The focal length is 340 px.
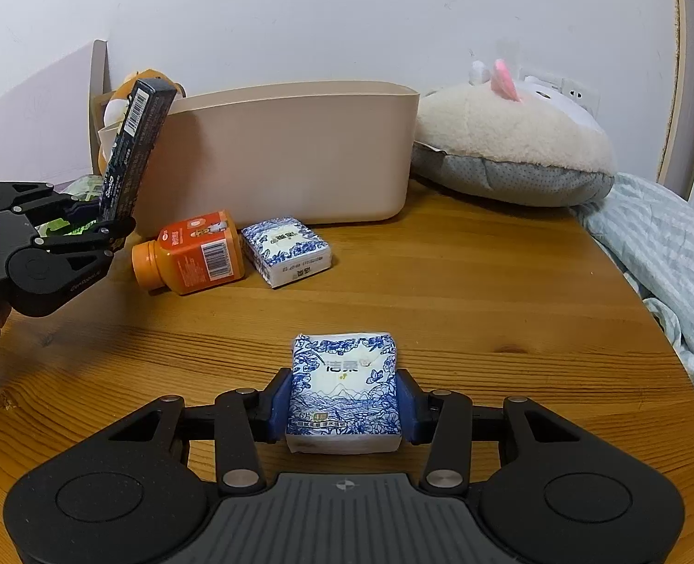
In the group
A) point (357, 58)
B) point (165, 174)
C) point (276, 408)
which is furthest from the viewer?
point (357, 58)

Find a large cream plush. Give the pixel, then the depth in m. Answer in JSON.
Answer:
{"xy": [507, 141], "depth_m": 0.276}

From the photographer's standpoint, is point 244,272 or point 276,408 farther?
point 244,272

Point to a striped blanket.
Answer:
(669, 261)

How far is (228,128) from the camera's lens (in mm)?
232

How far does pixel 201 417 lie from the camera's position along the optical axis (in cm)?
8.5

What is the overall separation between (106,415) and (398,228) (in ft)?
0.885

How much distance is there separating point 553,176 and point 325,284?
0.777 ft

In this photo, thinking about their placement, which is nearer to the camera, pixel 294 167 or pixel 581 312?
pixel 581 312

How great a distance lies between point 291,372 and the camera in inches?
5.13

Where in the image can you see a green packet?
(75, 191)

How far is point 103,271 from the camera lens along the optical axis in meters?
0.187

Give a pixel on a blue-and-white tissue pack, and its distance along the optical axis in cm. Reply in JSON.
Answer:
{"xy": [343, 391], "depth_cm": 12.7}

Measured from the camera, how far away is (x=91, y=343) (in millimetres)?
189

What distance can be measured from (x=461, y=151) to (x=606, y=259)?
0.184 m

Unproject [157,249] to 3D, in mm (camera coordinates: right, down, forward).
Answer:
(-131, -23, 215)

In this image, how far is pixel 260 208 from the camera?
0.282m

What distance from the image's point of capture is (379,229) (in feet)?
1.005

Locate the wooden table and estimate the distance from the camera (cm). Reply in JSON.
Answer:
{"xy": [484, 307], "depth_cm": 22.0}

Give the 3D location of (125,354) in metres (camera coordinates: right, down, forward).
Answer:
(-0.140, 0.045, 0.183)

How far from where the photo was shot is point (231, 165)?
0.829 feet

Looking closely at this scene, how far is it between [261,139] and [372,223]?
0.127 m

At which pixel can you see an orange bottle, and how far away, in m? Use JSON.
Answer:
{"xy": [193, 254], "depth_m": 0.216}
